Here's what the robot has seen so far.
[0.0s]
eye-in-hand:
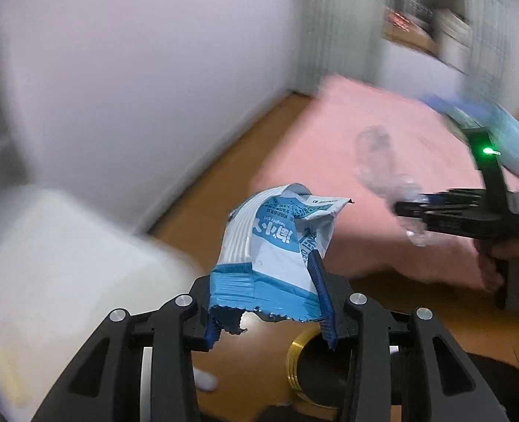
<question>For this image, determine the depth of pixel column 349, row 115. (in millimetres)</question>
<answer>About 1057 millimeters</answer>
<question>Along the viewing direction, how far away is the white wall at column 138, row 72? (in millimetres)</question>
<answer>About 617 millimeters</answer>
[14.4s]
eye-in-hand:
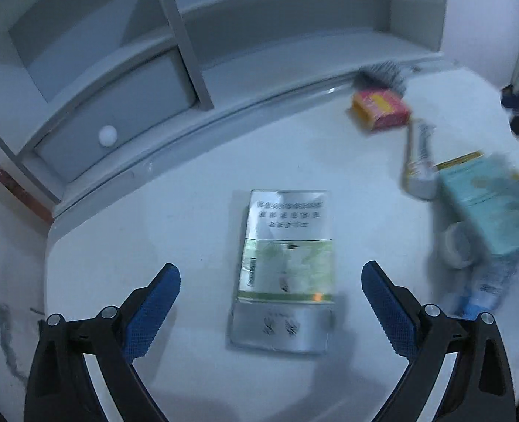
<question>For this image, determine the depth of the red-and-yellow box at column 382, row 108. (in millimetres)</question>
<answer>About 168 millimeters</answer>
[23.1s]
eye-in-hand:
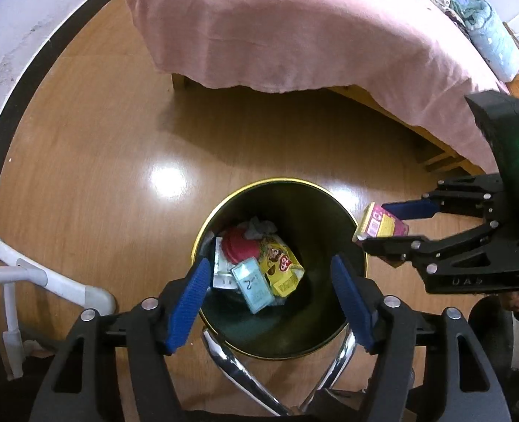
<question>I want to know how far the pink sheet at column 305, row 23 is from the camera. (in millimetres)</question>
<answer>About 231 millimeters</answer>
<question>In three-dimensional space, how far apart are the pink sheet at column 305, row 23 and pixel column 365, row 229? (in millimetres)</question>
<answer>About 280 millimeters</answer>
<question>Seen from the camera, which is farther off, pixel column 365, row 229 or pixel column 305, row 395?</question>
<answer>Pixel column 305, row 395</answer>
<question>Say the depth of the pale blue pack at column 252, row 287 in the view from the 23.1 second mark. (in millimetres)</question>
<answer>About 433 millimeters</answer>
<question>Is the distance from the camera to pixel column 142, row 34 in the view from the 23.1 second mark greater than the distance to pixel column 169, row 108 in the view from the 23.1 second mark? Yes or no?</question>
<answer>No</answer>
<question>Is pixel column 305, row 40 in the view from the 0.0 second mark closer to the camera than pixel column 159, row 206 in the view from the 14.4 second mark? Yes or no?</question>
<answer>No</answer>
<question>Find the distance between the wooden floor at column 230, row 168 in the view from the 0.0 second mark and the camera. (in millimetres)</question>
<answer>About 1404 millimeters</answer>
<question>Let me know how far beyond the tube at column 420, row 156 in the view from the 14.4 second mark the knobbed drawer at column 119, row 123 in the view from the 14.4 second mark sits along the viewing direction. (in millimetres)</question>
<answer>About 59 millimeters</answer>
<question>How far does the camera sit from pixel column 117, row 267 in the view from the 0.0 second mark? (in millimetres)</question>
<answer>About 191 millimeters</answer>
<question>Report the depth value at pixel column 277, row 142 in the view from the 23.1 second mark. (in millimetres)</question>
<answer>About 602 millimeters</answer>
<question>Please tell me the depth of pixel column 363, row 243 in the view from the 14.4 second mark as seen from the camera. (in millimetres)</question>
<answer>About 132 millimeters</answer>
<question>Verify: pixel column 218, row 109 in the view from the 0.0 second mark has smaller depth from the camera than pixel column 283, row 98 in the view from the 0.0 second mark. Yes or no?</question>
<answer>Yes</answer>
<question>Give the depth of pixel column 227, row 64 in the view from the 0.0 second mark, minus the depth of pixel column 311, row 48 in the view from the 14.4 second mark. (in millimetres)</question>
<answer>823 millimeters</answer>
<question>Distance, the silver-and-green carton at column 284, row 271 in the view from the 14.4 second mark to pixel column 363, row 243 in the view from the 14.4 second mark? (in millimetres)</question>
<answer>About 54 millimeters</answer>
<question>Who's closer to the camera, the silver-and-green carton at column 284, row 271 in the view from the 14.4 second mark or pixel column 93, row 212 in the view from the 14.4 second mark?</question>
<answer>The silver-and-green carton at column 284, row 271 in the view from the 14.4 second mark</answer>
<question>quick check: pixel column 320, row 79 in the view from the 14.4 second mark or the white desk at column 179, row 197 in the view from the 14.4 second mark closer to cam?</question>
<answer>The white desk at column 179, row 197 in the view from the 14.4 second mark</answer>
